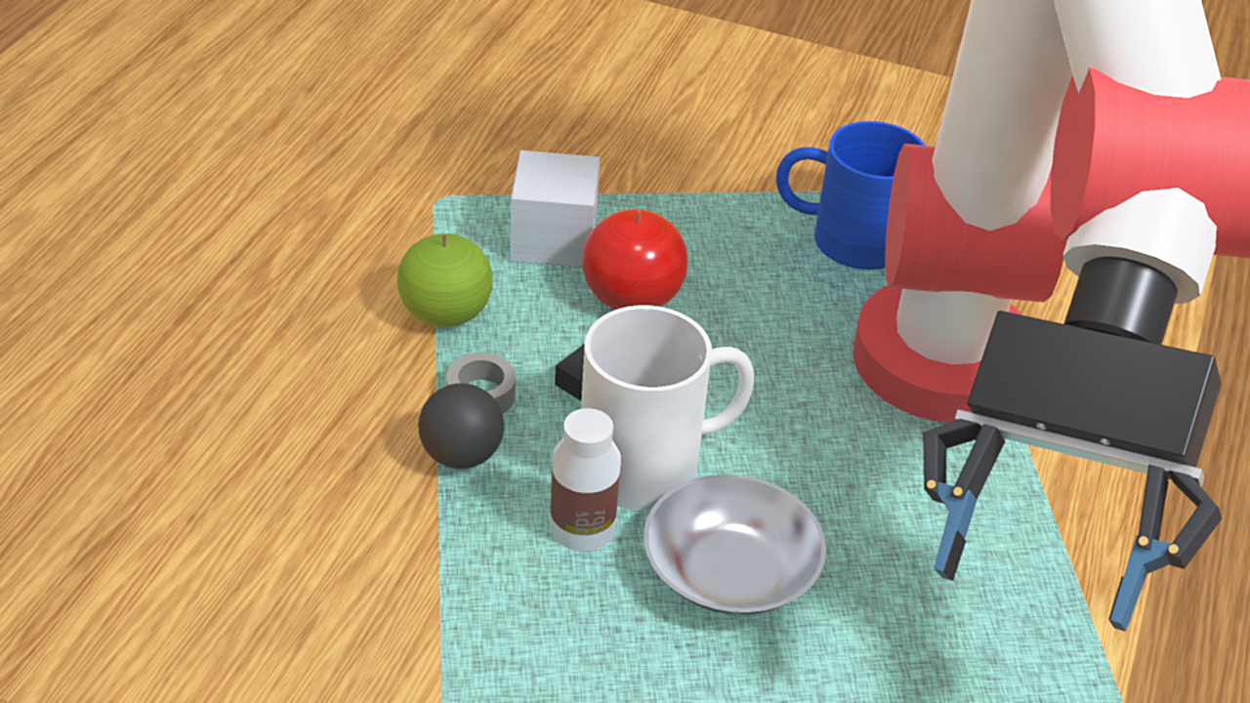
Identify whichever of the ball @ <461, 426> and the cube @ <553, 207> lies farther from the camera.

The cube

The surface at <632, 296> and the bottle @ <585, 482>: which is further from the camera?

The surface at <632, 296>

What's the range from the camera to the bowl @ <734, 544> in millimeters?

1096 mm

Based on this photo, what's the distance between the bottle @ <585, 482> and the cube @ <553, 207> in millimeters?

288 mm

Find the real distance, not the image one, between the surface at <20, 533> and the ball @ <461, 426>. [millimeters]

285 mm

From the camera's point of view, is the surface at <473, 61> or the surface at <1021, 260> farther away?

The surface at <473, 61>

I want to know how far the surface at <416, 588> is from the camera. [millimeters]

1059 mm

